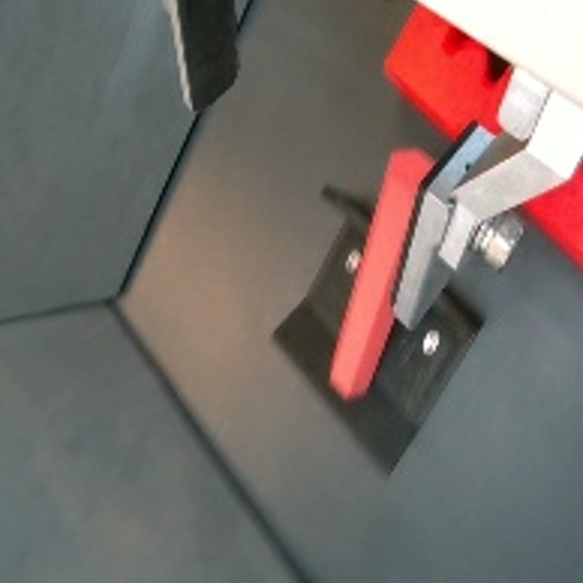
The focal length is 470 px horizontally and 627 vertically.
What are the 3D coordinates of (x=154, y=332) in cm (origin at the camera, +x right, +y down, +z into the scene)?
(-14.0, 3.1, 47.9)

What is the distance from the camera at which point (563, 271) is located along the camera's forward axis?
1.055ft

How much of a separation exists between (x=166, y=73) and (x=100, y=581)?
33.7cm

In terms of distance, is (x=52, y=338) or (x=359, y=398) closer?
(x=359, y=398)

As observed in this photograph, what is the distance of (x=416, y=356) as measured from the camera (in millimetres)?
359

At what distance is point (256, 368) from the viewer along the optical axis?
16.86 inches

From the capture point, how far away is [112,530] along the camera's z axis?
40.8 centimetres

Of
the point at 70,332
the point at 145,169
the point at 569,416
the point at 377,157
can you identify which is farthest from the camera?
the point at 70,332

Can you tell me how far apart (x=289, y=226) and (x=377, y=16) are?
0.147m

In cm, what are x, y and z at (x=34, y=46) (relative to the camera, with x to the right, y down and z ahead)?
(-22.6, -16.2, 39.8)

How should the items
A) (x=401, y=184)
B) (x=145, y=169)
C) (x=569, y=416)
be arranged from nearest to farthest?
(x=401, y=184) < (x=569, y=416) < (x=145, y=169)

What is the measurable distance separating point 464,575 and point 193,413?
0.842ft

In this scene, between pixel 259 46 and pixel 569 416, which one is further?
pixel 259 46

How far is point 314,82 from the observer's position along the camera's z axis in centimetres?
39.7

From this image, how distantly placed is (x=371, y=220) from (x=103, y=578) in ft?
1.020

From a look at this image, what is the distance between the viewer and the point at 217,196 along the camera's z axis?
0.442 m

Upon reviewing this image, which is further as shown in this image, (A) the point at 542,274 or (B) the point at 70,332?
(B) the point at 70,332

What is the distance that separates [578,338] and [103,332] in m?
0.424

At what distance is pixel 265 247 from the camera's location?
0.421 metres

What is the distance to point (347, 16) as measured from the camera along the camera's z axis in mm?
383

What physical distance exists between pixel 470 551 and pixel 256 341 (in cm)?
21.1

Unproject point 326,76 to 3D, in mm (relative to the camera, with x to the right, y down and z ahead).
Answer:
(29, -137, 393)

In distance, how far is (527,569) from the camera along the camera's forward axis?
33.6 cm
